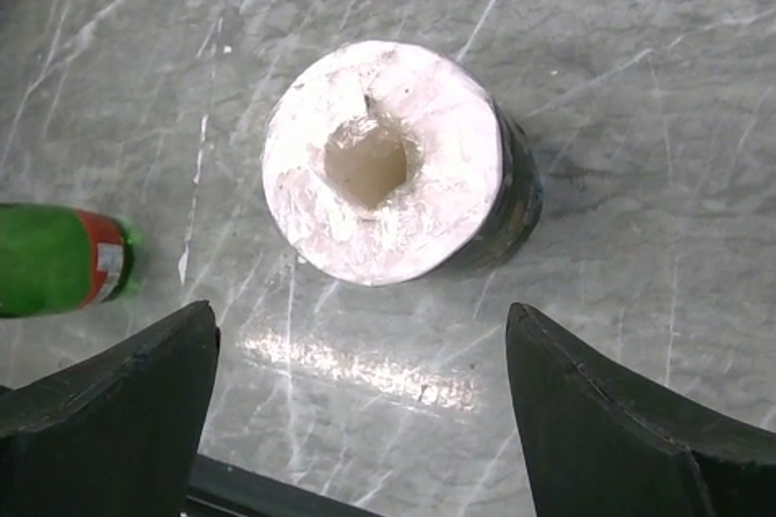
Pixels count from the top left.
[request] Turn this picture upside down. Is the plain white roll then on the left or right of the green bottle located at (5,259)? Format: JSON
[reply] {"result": "left"}
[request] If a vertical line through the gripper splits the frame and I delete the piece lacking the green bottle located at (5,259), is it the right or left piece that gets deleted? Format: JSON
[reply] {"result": "right"}
